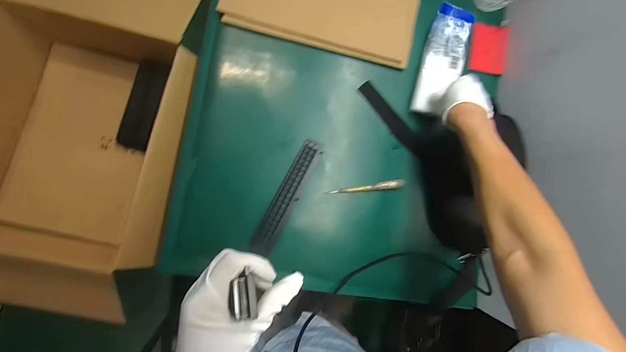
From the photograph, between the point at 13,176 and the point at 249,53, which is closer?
the point at 249,53

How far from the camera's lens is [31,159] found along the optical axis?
772 millimetres

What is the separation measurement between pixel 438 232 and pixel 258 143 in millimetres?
407

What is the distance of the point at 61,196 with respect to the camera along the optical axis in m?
0.856

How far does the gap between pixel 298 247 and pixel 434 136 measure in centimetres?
35.4

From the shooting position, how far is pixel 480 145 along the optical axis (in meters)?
0.368

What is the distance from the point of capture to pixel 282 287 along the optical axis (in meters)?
0.248

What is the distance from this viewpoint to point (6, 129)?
715 mm

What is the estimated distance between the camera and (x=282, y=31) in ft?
1.939

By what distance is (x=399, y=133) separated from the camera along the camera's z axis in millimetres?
577

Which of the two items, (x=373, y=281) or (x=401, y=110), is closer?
(x=373, y=281)

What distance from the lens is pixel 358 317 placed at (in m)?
1.353

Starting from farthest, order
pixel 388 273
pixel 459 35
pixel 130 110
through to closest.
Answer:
pixel 130 110 > pixel 459 35 > pixel 388 273

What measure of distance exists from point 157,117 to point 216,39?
0.677 ft

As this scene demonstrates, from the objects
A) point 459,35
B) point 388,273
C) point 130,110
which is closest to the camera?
point 388,273

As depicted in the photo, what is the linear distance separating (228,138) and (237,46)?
0.629 feet

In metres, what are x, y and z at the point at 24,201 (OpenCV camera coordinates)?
(-0.794, 0.071, 0.770)

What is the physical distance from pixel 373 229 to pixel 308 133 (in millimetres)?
247

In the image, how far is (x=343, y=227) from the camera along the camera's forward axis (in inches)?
23.76

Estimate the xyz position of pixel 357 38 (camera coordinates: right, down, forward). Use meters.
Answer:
(0.095, -0.294, 0.599)

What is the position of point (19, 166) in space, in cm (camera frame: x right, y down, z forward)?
(-78.1, -2.6, 74.5)

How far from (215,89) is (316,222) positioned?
13.43 inches

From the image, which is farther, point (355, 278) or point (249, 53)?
point (249, 53)
